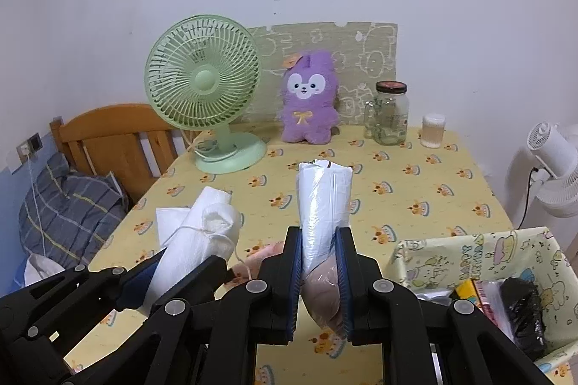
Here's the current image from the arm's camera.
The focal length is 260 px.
Suppose a pointer is wrongly resting on the green fan instead of the purple plush. To fix it, should it slide left or right in the picture?
A: left
B: right
=> B
Is it wrong to say the purple plush isn't to the left of the green fan?
A: yes
B: no
=> B
Suppose the purple plush were placed in the green fan's spot. Would it appear larger in the camera image than it does now?
A: no
B: yes
=> B
If this were one lens of a stereo pair, which would show the larger disparity between left and right images: the purple plush or the green fan?
A: the green fan
B: the purple plush
=> A
